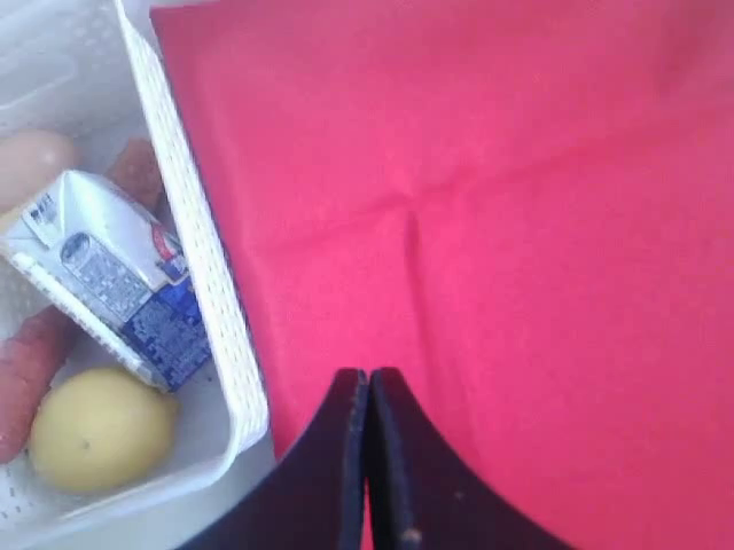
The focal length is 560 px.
### Determine the physical width of the lemon.
A: 5.9 cm
B: 9.1 cm
C: 13.9 cm
D: 3.8 cm
A

### Quick one: depth of the lemon?
A: 8.5 cm
B: 42.7 cm
C: 25.0 cm
D: 14.6 cm
C

